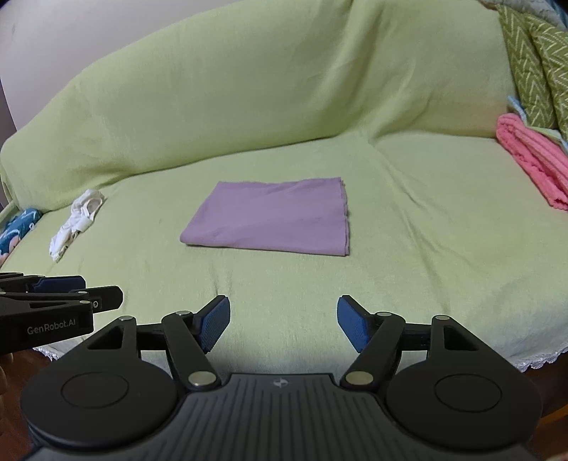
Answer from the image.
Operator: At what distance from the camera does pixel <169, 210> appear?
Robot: 0.556 m or so.
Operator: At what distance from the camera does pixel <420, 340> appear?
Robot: 0.079 m or so.
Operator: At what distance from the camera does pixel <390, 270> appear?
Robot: 0.336 m or so.
